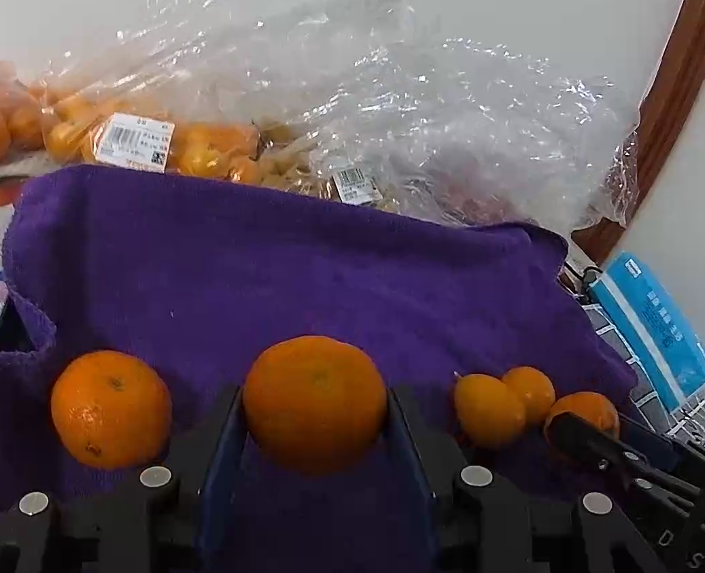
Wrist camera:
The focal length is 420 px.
1. What's the depth to point (102, 237)? Round it. Say it as you would aloud.
Eighteen centimetres.
2. point (200, 236) further than 50 centimetres from cam
Reply YES or NO.
NO.
3. which one is more distant point (415, 448) or point (372, 153)
Point (372, 153).
4. Estimate how far from the lens point (383, 207) is. Round it. Say it as you would aloud.
Thirty centimetres.
5. Estimate depth: point (109, 109). Round it. Say it as you would aloud.
Twenty-four centimetres.
6. I'd like to know the distance between point (383, 207) and point (372, 153). Round it. Say it as you would aloud.
Four centimetres.
7. For this image, determine the depth of point (444, 185). Round it. Say it as you would aloud.
Thirty-one centimetres.
8. Compute the norm of the vector from point (102, 237) to point (415, 448). Round it. Say it as you would aloud.
Seventeen centimetres.
